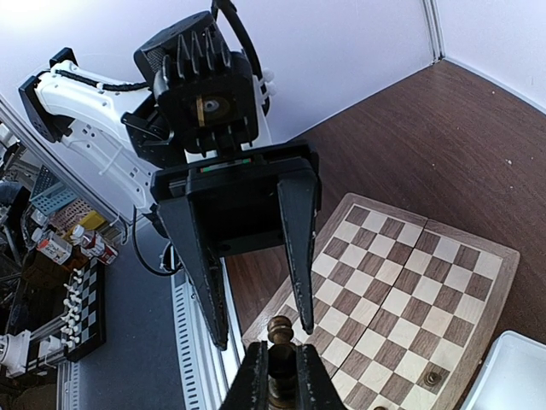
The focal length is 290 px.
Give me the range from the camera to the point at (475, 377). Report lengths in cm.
23.1 centimetres.
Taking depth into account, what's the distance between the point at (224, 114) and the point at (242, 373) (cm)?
9.2 centimetres.
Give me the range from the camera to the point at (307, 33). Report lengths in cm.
56.4 centimetres.
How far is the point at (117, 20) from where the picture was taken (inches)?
16.8 inches.
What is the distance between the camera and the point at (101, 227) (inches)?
30.8 inches.
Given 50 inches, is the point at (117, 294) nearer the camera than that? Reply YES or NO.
YES.
